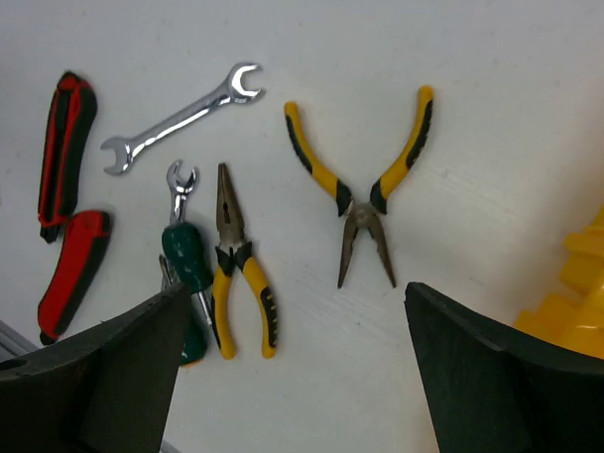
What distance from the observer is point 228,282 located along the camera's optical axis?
0.33 m

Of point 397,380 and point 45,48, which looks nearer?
point 397,380

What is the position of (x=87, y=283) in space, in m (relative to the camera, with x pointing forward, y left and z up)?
(0.367, 0.204, -0.054)

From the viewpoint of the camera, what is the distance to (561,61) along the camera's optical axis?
10.39 inches

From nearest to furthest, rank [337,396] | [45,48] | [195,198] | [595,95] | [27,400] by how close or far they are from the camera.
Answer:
[27,400], [595,95], [337,396], [195,198], [45,48]

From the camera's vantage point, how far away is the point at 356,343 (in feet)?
1.02

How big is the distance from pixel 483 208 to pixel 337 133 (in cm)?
12.2

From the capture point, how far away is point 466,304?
28.7 centimetres

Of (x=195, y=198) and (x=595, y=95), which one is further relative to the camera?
(x=195, y=198)

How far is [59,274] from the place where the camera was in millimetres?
360

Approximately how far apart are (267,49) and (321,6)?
0.05 meters

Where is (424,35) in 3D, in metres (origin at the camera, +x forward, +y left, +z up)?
(0.285, -0.090, 0.140)

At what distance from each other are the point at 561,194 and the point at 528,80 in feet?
0.27

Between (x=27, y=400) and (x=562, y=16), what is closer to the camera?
(x=27, y=400)

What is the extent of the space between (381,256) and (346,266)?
2.8 cm

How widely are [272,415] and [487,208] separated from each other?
0.24m

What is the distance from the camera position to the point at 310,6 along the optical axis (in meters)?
0.31

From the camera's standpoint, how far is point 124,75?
0.35 meters

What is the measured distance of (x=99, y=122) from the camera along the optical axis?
1.185 ft

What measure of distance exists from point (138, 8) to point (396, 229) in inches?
11.65

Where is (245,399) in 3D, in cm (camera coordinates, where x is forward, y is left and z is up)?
(33.9, 5.0, -15.2)

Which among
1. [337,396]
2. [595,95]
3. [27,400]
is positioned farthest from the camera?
[337,396]

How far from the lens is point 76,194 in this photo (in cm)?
37.1
